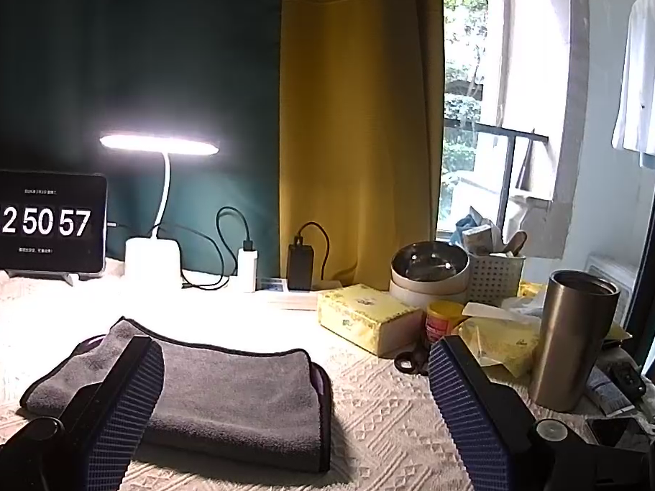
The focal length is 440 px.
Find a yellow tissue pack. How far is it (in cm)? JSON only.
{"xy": [367, 317], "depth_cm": 56.7}
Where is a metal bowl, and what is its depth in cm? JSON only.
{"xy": [423, 265], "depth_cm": 67.2}
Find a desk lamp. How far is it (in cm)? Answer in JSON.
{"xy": [152, 259], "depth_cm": 70.1}
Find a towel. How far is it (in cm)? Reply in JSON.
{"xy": [231, 405], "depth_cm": 41.7}
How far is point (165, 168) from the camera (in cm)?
73.0
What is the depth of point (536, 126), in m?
2.32
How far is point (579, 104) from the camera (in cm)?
202.2
